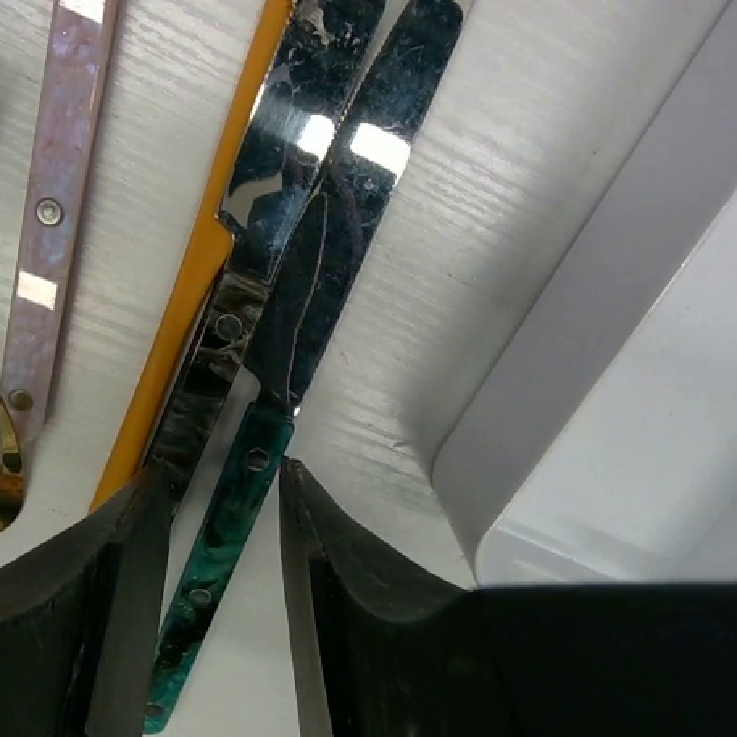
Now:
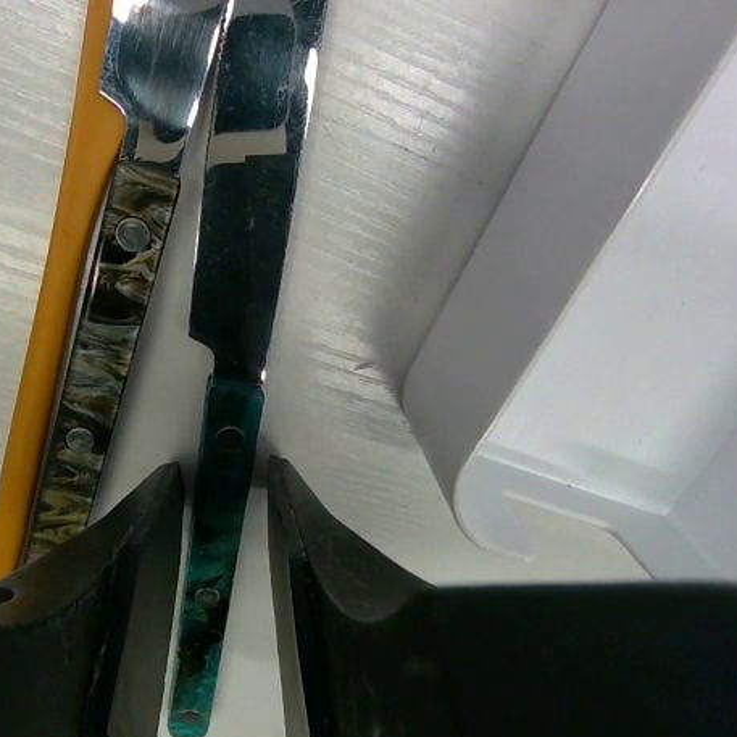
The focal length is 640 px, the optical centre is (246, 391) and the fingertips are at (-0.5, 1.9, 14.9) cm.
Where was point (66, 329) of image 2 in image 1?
[162, 397]
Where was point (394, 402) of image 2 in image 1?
[424, 476]
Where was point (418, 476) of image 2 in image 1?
[442, 540]
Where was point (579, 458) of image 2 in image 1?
[581, 537]
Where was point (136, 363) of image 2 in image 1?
[216, 429]
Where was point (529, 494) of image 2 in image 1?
[536, 563]
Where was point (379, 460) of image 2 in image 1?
[408, 525]
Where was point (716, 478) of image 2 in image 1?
[699, 562]
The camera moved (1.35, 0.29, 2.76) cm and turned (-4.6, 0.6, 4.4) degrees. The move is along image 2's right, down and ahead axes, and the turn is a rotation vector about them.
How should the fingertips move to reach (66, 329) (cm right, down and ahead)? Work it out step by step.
Match in image 1: (162, 397)
Lens distortion: small
With the camera's turn undone = (162, 397) rotated by (4.6, -0.6, -4.4) degrees = (154, 352)
Shift in x = 154 - 66 = 88 px
Pixels from centre = 154 - 246 = -92 px
Depth = (focal length · move right - pixels from centre · move ahead) / shift = (640 · 1.35 - (-92) · 2.76) / 88 = (864 - (-253.92)) / 88 = 1117.92 / 88 = 12.7 cm
Right of the camera = (x - centre x) · depth / focal length = (66 - 246) · 12.7 / 640 = -3.6 cm
Down from the camera = (y - centre y) · depth / focal length = (329 - 391) · 12.7 / 640 = -1.2 cm
From the fingertips = (right, down, depth) - fingertips = (-3.6, -1.2, 12.7) - (-0.5, 1.9, 14.9) = (-3.1, -3.1, -2.2) cm
Between the fingers? no
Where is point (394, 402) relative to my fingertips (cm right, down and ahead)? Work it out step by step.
Match in image 1: (424, 476)
Lens distortion: small
With the camera's turn undone = (424, 476) rotated by (4.6, -0.6, -4.4) degrees = (420, 411)
Shift in x = 420 - 394 = 26 px
Pixels from centre = 420 - 246 = 174 px
Depth = (focal length · move right - pixels from centre · move ahead) / shift = (640 · 1.35 - 174 · 2.76) / 26 = (864 - 480.24) / 26 = 383.76 / 26 = 14.8 cm
Right of the camera = (x - centre x) · depth / focal length = (394 - 246) · 14.8 / 640 = 3.4 cm
Down from the camera = (y - centre y) · depth / focal length = (402 - 391) · 14.8 / 640 = 0.3 cm
From the fingertips = (right, down, depth) - fingertips = (3.4, 0.3, 14.8) - (-0.5, 1.9, 14.9) = (3.9, -1.6, -0.1) cm
Between the fingers? maybe
